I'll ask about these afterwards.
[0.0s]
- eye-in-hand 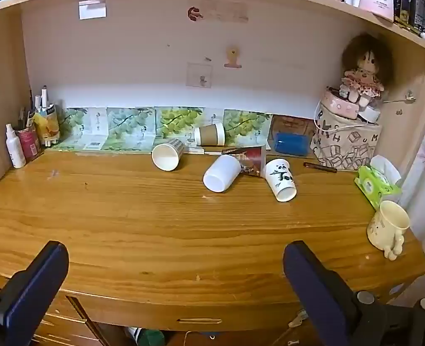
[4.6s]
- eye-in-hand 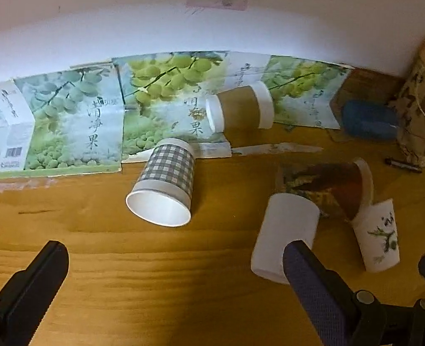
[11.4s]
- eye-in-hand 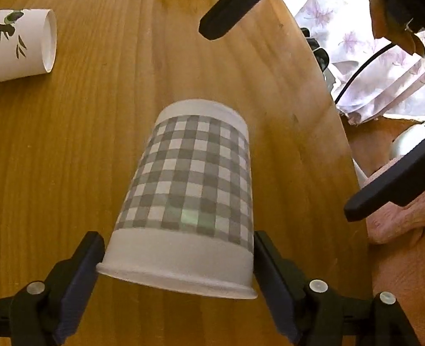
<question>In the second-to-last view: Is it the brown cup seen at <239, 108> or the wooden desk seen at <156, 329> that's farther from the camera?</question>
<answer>the brown cup</answer>
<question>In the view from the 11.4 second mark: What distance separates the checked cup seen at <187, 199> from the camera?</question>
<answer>8.6cm</answer>
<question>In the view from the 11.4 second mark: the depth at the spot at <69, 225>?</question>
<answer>13.1cm</answer>
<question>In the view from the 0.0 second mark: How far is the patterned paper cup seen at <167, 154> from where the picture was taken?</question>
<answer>62.7cm</answer>
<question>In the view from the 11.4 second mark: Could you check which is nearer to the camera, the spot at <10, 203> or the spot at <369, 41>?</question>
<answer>the spot at <10, 203></answer>
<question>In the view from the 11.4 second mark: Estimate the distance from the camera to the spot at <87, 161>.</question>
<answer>14.7cm</answer>
